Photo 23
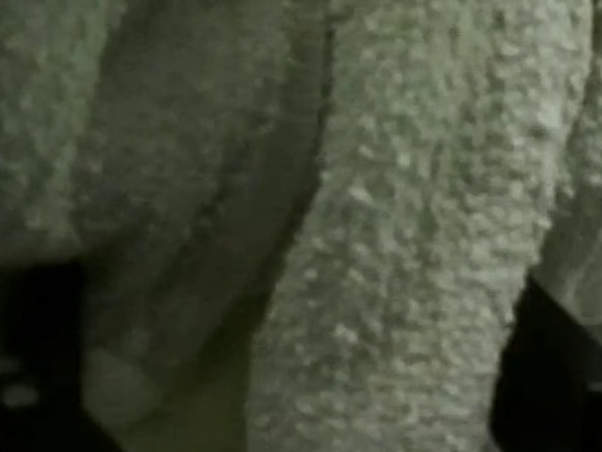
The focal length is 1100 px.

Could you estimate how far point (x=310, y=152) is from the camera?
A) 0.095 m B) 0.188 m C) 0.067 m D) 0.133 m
D
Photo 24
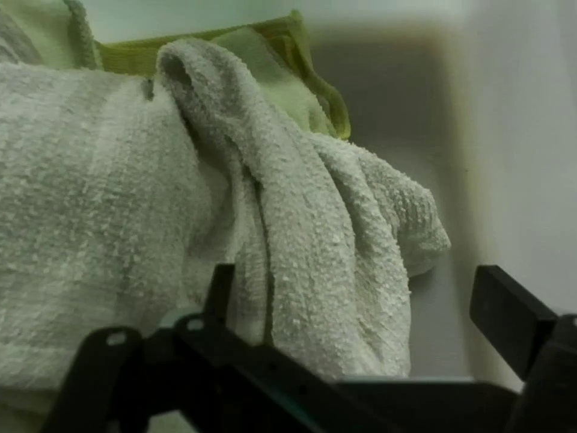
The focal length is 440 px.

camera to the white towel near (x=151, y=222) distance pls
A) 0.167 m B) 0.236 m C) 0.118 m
A
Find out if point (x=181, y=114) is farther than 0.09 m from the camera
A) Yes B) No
A
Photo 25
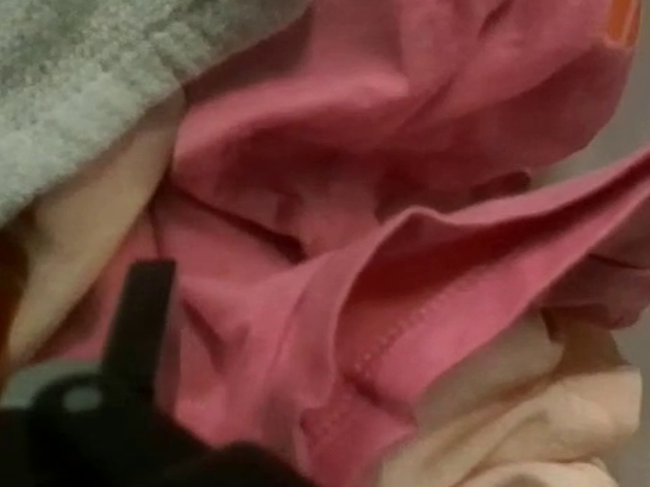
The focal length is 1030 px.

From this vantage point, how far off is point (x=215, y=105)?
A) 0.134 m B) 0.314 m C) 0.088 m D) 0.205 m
D
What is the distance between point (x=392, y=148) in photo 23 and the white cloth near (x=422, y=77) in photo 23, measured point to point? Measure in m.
0.009 m
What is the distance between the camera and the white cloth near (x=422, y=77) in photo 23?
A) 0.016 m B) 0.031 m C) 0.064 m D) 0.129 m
D
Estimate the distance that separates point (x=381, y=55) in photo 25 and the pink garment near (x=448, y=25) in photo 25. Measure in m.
0.015 m
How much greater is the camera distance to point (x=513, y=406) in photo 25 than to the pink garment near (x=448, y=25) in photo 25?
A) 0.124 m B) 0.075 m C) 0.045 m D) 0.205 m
C
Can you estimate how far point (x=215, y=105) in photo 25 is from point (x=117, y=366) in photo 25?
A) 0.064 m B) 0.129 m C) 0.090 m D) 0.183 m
C
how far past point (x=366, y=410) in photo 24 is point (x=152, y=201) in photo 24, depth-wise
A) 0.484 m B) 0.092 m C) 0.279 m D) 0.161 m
B
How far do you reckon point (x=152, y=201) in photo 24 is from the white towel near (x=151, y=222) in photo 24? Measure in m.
0.009 m
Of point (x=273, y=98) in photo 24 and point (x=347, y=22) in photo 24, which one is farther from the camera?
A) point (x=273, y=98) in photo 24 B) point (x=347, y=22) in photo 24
B
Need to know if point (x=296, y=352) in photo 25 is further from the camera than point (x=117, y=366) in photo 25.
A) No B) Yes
B
